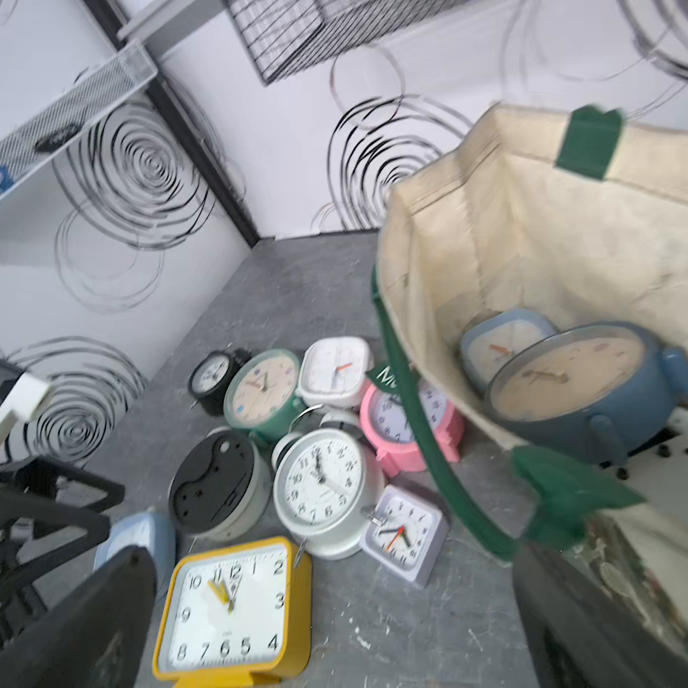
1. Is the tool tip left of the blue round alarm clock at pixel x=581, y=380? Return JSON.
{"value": true}
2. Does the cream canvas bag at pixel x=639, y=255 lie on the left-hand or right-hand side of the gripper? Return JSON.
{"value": "right"}
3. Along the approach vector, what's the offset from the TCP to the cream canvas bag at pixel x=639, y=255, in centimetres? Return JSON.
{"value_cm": 19.2}
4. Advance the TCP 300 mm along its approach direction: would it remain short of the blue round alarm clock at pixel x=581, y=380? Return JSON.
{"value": false}
